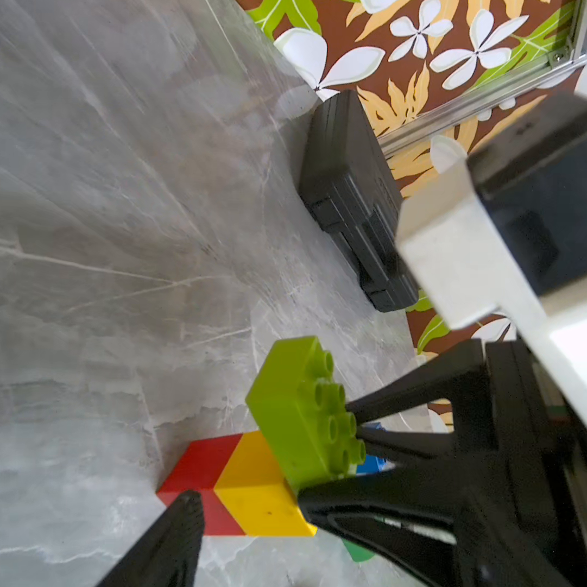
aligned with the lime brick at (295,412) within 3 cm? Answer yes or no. Yes
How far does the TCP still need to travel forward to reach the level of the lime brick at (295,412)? ~1.3 in
